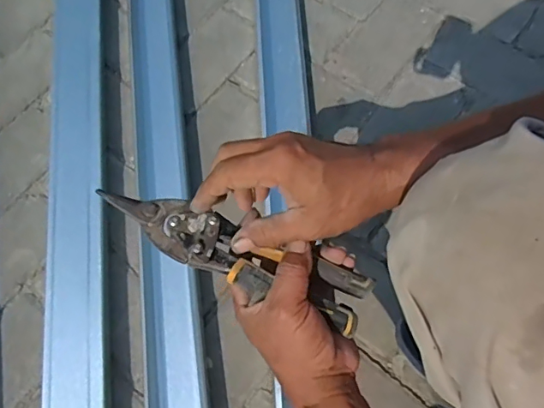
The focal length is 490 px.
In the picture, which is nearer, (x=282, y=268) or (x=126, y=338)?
(x=282, y=268)

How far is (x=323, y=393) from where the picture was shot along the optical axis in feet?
1.174

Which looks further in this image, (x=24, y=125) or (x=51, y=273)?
(x=24, y=125)

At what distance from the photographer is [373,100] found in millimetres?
768

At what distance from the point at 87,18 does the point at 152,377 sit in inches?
21.83

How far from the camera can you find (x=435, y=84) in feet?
2.542

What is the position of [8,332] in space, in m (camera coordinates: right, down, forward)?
(-0.338, 0.164, 0.611)

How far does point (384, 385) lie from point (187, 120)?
0.457 metres

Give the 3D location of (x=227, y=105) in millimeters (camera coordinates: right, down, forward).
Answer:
(-69, -152, 753)

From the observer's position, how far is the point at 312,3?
2.752ft

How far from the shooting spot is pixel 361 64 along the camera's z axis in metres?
0.783

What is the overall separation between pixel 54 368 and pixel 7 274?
0.525ft

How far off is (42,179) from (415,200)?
596 millimetres

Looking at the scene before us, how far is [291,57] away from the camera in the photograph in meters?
0.772

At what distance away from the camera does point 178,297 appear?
0.631m

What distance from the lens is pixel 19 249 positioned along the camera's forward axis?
0.655 meters

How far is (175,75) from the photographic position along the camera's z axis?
2.474 feet

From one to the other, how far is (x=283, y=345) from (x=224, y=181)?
12.9 centimetres

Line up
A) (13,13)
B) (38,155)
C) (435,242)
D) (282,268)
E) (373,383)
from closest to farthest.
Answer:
(435,242) < (282,268) < (373,383) < (38,155) < (13,13)

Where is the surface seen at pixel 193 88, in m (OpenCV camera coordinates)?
(-0.124, -0.180, 0.764)

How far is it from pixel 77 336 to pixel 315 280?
0.328 m

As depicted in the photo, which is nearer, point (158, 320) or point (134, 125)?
point (158, 320)

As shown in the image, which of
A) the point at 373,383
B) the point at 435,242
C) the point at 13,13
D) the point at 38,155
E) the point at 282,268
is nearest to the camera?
the point at 435,242
